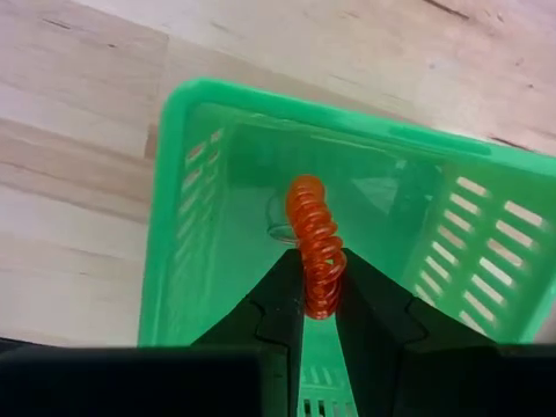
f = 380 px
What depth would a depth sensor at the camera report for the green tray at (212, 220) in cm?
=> 14.9
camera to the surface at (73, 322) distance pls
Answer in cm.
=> 16.7
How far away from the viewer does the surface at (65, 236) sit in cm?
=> 15.1
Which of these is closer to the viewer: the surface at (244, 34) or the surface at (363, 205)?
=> surface at (244, 34)
